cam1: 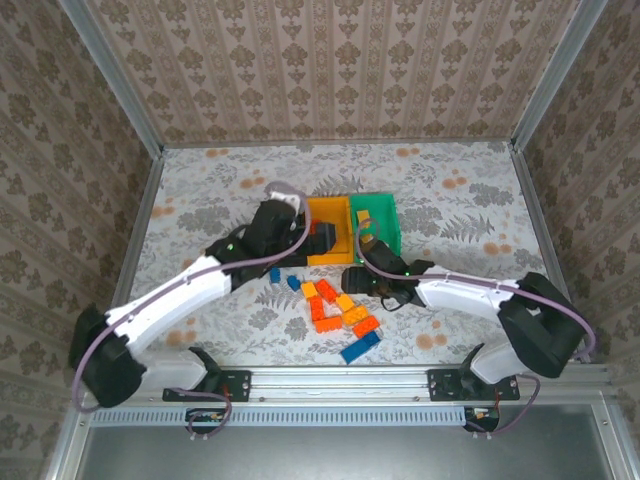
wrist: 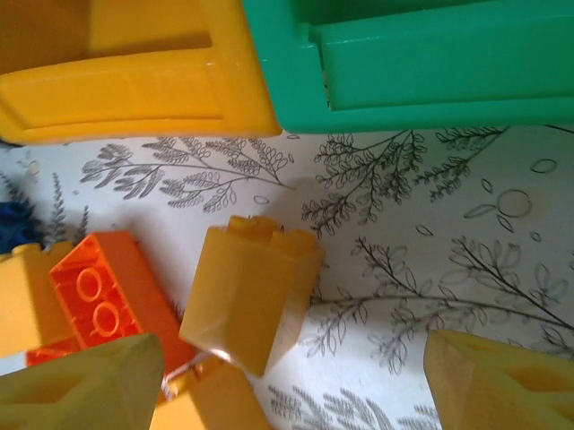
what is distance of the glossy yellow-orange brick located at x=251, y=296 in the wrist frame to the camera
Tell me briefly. I'd say 0.104 m.
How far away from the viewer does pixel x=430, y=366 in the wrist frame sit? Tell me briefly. Somewhere near 0.091 m.
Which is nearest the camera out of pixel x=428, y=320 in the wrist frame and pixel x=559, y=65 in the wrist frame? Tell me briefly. Closer: pixel x=559, y=65 in the wrist frame
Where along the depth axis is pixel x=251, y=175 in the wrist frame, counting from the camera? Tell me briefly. Looks like 0.140 m.
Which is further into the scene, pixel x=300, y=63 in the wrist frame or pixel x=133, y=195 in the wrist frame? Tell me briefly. Looks like pixel x=133, y=195 in the wrist frame.
